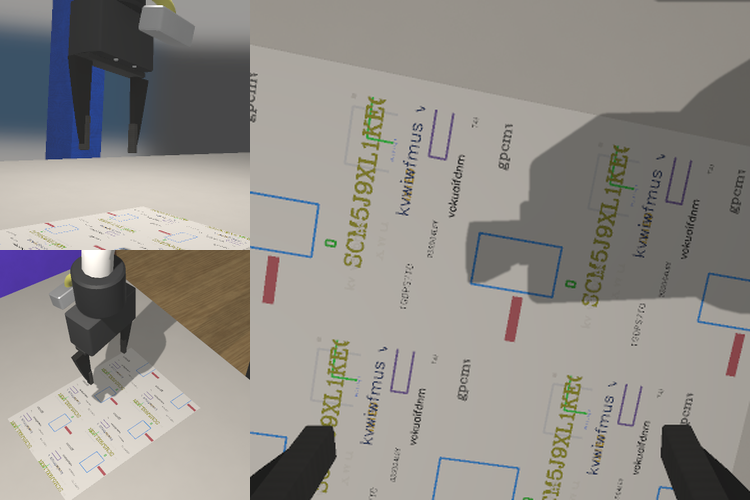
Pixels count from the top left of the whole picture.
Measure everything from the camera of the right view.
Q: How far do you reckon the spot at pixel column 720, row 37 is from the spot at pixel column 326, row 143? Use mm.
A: Roughly 172 millimeters.
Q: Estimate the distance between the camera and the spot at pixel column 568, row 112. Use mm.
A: Roughly 216 millimeters.
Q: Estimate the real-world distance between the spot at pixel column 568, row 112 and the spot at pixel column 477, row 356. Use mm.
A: Roughly 114 millimeters.
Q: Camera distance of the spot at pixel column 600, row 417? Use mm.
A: Roughly 236 millimeters.
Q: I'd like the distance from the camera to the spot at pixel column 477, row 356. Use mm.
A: Roughly 231 millimeters.
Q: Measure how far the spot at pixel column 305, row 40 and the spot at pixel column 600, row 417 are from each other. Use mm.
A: Roughly 206 millimeters.
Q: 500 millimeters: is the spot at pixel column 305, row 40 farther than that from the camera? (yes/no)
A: No.
